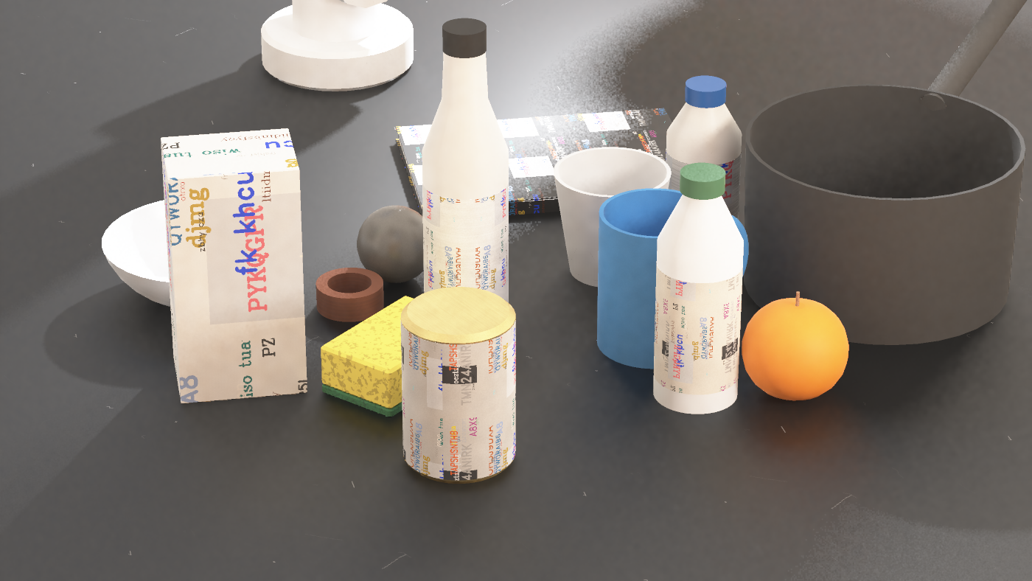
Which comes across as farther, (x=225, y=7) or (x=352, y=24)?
(x=225, y=7)

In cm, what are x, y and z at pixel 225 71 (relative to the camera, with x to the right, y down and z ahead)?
(-24.7, -18.7, 251.7)

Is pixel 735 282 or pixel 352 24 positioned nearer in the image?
pixel 735 282

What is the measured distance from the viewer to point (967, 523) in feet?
6.156

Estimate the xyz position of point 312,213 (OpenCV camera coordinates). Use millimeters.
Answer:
(-157, -59, 2272)

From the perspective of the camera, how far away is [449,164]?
202.0cm

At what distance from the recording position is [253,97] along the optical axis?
8.096 ft

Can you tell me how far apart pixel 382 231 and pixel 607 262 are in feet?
0.619

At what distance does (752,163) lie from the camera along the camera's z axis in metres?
2.099

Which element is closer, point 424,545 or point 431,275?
point 424,545

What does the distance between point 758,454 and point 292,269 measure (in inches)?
13.18

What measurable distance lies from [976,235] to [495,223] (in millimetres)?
337

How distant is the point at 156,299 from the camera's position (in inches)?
82.90

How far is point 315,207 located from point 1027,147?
0.579 metres

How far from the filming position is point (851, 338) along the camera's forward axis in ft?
6.850

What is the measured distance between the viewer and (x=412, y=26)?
8.285 ft

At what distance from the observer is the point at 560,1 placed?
104.71 inches
